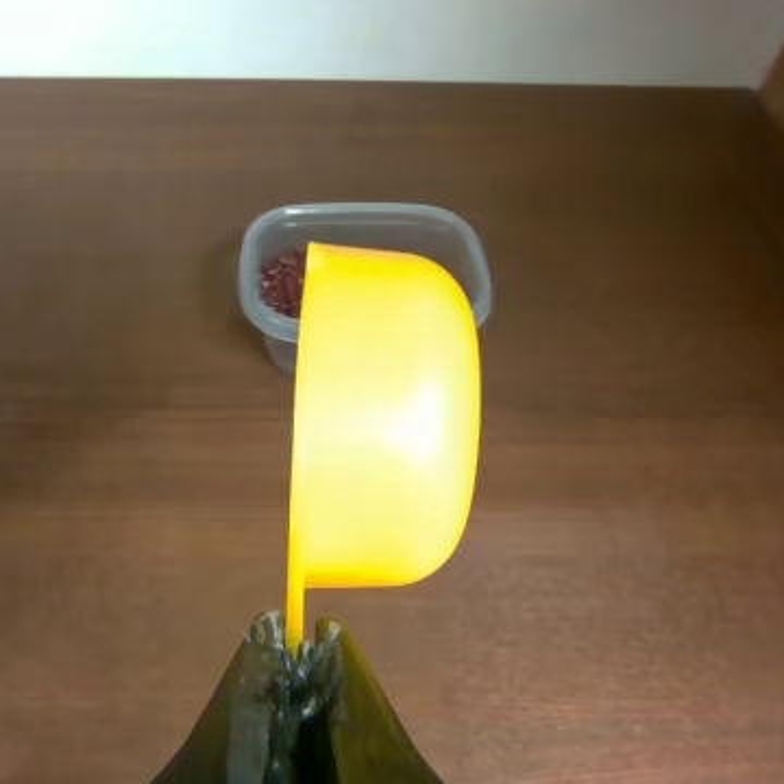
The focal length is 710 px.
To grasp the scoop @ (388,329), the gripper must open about 2.7 cm.
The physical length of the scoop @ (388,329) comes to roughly 5.4 cm.
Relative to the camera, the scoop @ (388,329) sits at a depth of 10.8 cm.
